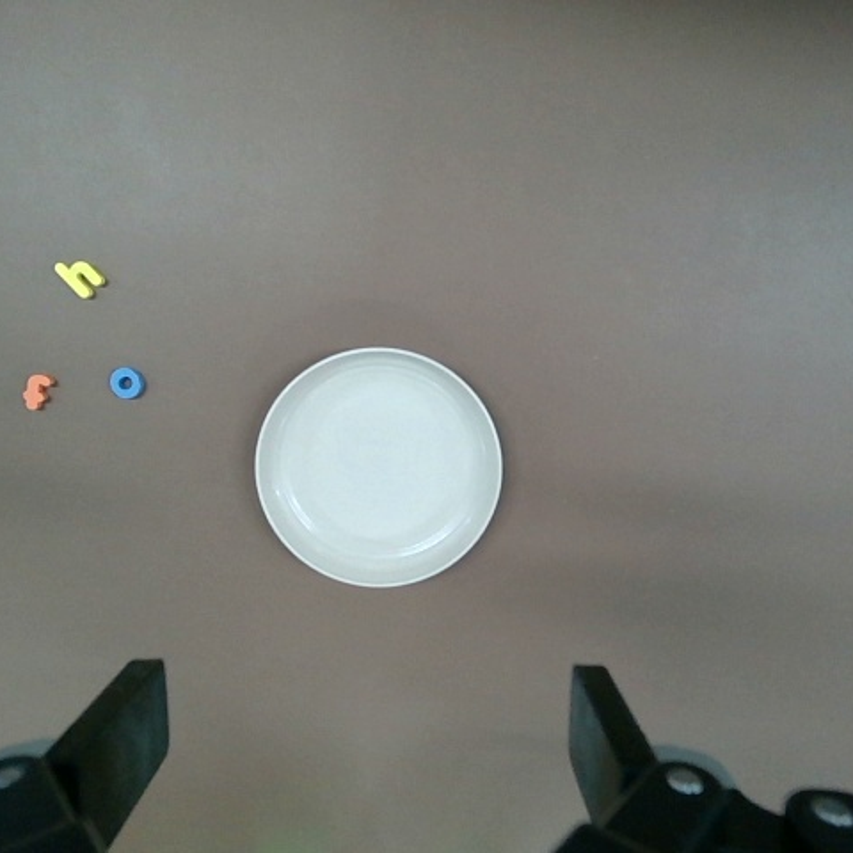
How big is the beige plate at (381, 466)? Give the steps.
True span: about 20.1 cm
Edge pixels: (255, 468), (503, 468)
Span in the image = 503 - 255 = 248 px
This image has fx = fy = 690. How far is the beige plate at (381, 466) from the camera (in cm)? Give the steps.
Distance = focal length * true span / span in the image = 690 * 20.1 / 248 = 55.9 cm
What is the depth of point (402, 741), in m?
0.627
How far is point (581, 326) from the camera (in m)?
0.556
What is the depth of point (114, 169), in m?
0.536
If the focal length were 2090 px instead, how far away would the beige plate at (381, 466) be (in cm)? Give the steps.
Distance = focal length * true span / span in the image = 2090 * 20.1 / 248 = 169.4 cm
